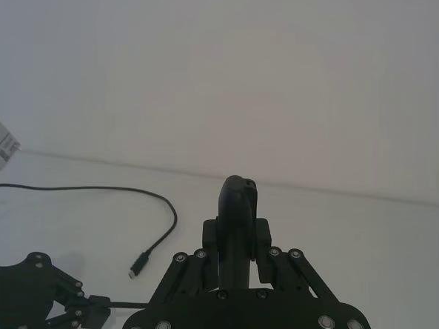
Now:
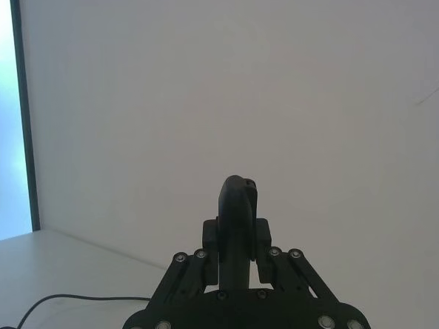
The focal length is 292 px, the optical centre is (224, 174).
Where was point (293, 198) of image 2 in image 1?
[241, 72]
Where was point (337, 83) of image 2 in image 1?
out of view
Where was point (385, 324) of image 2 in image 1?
[320, 179]
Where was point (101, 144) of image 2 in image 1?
[5, 25]
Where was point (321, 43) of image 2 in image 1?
out of view
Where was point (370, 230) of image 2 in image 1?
[312, 98]
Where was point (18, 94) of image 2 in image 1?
out of view
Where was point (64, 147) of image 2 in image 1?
out of view
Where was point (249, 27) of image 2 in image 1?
out of view
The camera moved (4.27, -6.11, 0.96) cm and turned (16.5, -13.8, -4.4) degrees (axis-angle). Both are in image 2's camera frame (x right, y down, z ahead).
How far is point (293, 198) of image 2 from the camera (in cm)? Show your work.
In image 1: (241, 72)
Lens distortion: small
With the camera's turn undone = (241, 72) rotated by (-16.5, 13.8, 4.4) degrees = (316, 162)
Parallax in y = 162 - 198 = -36 px
Pixels from centre = 162 - 174 = -12 px
Depth = (focal length * move down - pixels from centre * move ahead) / parallax = (292 * (-6.11) - (-12) * 0.96) / (-36) = (-1784.12 - (-11.52)) / (-36) = -1772.6 / (-36) = 49.2 cm
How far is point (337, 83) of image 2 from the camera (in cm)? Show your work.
In image 1: out of view, so can't triangulate
Depth ≈ 43.6 cm
